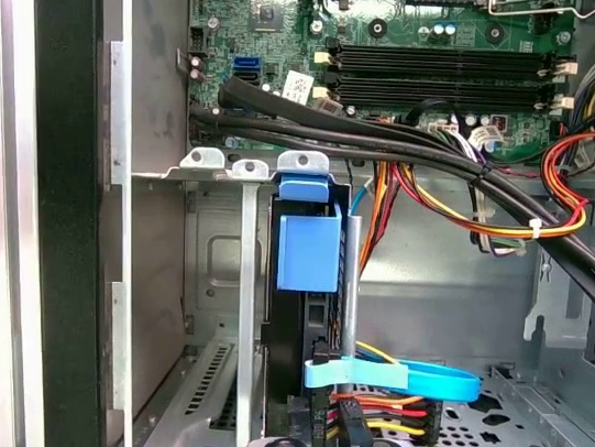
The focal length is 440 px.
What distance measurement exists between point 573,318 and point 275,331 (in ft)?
0.639

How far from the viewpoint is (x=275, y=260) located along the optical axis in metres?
0.154

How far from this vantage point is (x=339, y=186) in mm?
160

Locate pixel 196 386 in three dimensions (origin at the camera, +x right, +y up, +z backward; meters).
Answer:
(-0.055, -0.089, -0.234)

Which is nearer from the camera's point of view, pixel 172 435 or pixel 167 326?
pixel 172 435

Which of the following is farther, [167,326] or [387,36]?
[387,36]

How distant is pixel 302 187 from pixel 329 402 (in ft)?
0.255

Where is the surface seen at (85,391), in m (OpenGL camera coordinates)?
(-0.069, -0.055, -0.139)

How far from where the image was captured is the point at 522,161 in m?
0.284

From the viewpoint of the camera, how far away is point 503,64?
27.8 cm

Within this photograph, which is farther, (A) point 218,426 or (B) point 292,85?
(B) point 292,85

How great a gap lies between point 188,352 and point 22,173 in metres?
0.176

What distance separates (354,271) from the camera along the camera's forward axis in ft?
0.527

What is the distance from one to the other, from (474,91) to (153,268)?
22.4 cm

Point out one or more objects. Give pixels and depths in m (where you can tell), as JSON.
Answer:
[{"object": "blue flat cable", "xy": [406, 378]}, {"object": "disk", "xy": [307, 317], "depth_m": 0.158}]

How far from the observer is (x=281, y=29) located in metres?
0.281

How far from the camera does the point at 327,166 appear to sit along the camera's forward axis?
0.148 meters

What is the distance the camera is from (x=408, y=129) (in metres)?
0.228
